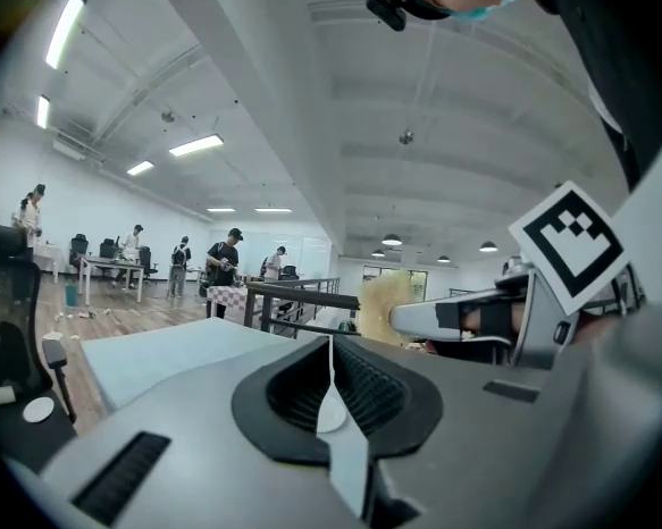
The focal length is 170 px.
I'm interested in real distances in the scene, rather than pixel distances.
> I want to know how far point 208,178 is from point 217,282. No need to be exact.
326 cm
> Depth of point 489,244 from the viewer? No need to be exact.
376 cm
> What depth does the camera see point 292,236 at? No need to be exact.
536 cm
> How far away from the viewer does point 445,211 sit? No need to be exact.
435 cm
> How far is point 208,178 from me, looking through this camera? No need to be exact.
361 cm
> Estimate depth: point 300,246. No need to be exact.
536 cm
